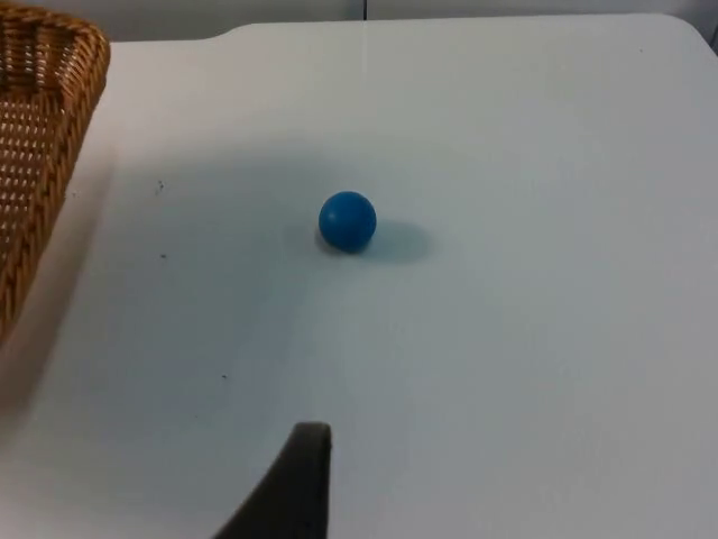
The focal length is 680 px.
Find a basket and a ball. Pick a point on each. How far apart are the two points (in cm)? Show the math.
Basket: pixel (45, 125), depth ≈ 50.7 cm
Ball: pixel (346, 220), depth ≈ 46.6 cm
Offset in the image plane ≈ 23.3 cm
Depth offset = 50.7 - 46.6 = 4.1 cm
Total distance = √(offset in the image plane² + depth offset²) = √(23.3² + 4.1²) = 23.7 cm
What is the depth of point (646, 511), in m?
0.379
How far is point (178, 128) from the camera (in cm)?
58.1
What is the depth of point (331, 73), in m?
0.636
